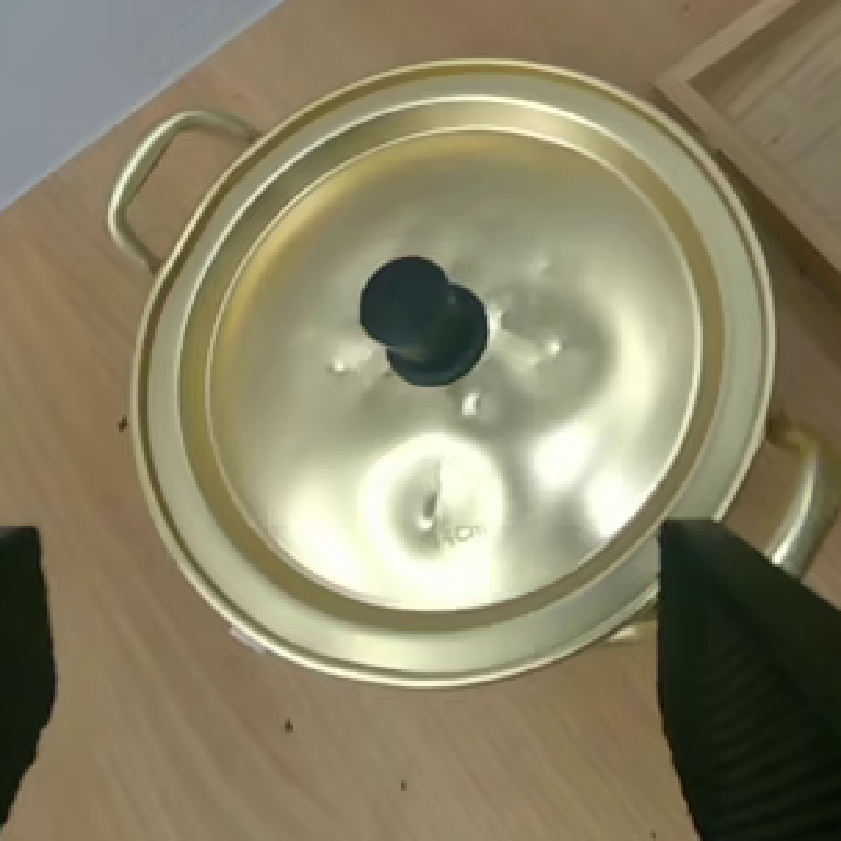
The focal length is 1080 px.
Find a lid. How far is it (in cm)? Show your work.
Pixel: (504, 441)
Edges: (134, 373), (773, 373)
Size in pixels = 773 - 134 = 639 px
Actual size ≈ 16.8 cm
Depth = focal length × actual size / size in pixels = 1080 × 16.8 / 639 = 28.4 cm
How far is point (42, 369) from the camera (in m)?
0.40
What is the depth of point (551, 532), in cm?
25.5
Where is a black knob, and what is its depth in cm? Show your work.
Pixel: (421, 319)
Edges: (376, 275), (470, 369)
Size in pixels = √((470 - 376)² + (369 - 275)²) = 133 px
Actual size ≈ 3.4 cm
Depth = focal length × actual size / size in pixels = 1080 × 3.4 / 133 = 27.6 cm
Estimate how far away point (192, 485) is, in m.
0.28
